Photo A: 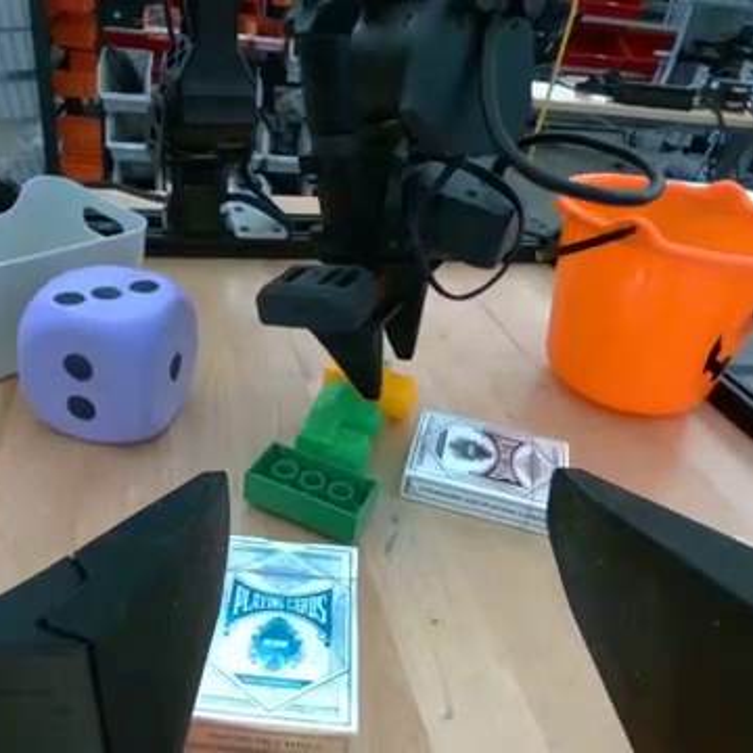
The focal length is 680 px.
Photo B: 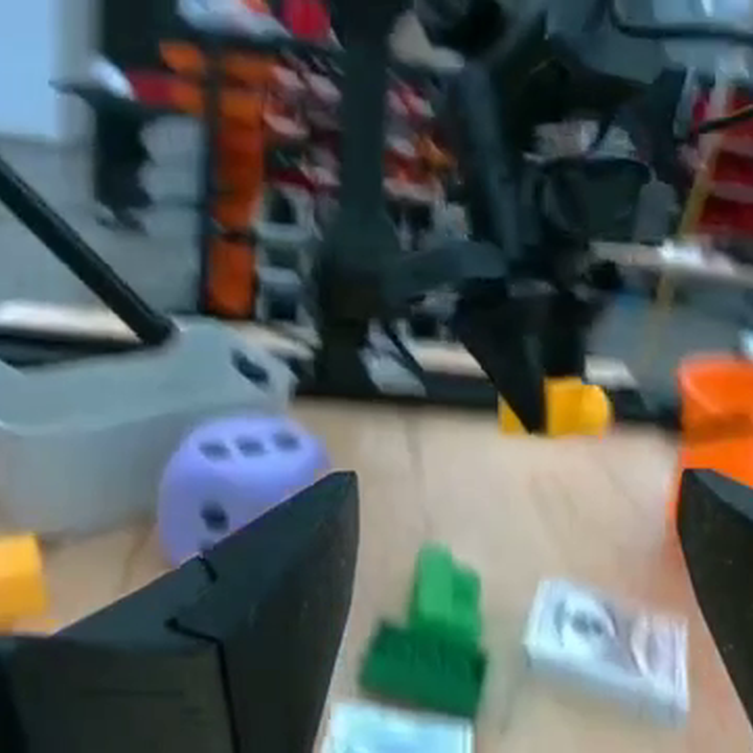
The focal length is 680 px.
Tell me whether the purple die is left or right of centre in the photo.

Left

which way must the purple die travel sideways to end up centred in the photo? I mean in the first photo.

Right

